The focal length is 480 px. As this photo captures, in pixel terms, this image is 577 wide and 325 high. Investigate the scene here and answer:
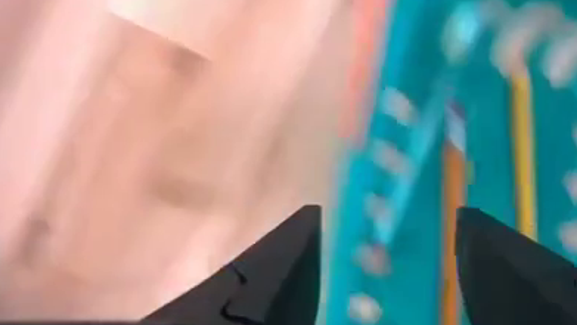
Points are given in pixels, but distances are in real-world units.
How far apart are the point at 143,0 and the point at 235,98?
0.213 ft

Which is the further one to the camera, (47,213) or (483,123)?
(47,213)

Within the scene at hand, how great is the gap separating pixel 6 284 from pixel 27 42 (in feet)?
0.40

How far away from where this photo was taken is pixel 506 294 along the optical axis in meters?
0.08

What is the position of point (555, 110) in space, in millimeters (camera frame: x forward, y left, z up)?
(226, -136, 27)

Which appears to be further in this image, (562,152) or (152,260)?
(152,260)

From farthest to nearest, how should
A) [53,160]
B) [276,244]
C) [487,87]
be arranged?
[53,160] → [487,87] → [276,244]

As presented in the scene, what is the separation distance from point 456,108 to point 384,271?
0.301 ft

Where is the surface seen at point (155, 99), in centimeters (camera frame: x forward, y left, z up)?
(25.0, 6.5, 3.2)

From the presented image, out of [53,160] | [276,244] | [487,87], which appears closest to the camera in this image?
[276,244]

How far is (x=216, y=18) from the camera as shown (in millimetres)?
245

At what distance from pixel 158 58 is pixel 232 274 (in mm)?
194

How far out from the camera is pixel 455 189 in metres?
0.24

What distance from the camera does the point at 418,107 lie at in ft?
0.77

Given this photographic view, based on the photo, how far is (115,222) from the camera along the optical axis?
0.26 metres

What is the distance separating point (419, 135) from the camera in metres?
0.23

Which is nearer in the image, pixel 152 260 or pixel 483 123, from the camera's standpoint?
pixel 483 123

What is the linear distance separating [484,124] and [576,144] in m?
0.05

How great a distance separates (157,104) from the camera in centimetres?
25.0

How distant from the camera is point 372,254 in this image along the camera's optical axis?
24.5cm

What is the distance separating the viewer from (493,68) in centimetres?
22.7

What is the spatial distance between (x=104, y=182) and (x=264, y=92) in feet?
0.30

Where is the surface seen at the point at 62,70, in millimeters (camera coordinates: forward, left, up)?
(249, 110, 46)
